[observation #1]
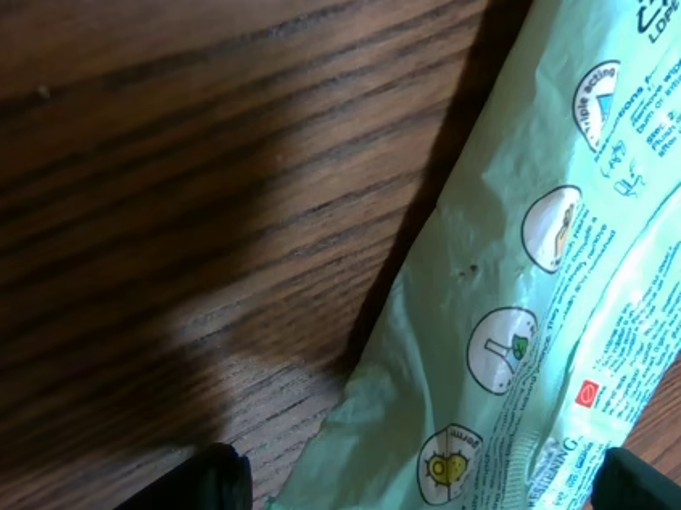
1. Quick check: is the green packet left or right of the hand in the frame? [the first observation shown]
right
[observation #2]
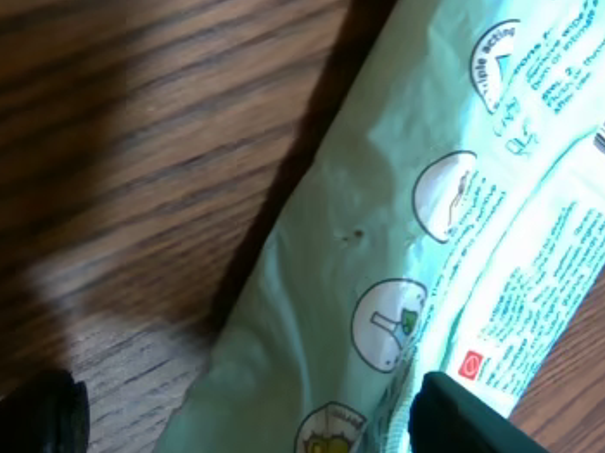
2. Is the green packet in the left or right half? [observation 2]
right
